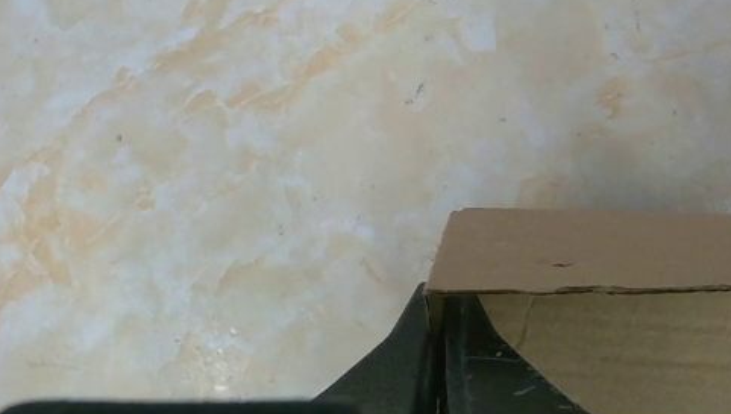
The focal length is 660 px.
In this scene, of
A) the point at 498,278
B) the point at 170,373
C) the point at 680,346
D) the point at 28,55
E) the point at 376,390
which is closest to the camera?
the point at 376,390

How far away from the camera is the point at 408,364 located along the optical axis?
94 millimetres

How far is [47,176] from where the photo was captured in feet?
0.92

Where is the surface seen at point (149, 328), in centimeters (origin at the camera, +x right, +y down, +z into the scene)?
(-8.2, 4.7, 26.2)

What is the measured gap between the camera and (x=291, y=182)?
257 millimetres

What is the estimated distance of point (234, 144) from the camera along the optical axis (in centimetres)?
26.3

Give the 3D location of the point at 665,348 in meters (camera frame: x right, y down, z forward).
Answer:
(0.069, 0.033, 0.144)

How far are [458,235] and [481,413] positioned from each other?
66 mm

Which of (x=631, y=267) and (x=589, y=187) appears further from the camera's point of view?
(x=589, y=187)

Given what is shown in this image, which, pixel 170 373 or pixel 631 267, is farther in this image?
pixel 170 373

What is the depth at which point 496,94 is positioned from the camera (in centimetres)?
24.3

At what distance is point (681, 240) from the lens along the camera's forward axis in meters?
0.13

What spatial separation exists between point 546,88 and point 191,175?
0.14 meters

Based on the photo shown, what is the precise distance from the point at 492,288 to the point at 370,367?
0.091 ft

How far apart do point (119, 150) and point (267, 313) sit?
0.09 metres

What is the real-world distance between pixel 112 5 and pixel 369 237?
14.4cm

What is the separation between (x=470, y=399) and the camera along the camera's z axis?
0.08 meters

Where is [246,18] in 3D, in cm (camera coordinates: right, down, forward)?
(-4.6, -7.5, 26.8)

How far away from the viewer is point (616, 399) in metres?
0.14

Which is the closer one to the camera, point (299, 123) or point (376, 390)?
point (376, 390)

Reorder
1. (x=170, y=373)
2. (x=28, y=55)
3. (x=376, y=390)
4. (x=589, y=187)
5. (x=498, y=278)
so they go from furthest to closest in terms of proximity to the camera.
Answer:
1. (x=28, y=55)
2. (x=170, y=373)
3. (x=589, y=187)
4. (x=498, y=278)
5. (x=376, y=390)

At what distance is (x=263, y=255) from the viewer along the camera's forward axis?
0.26m

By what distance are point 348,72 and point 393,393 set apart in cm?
18.9
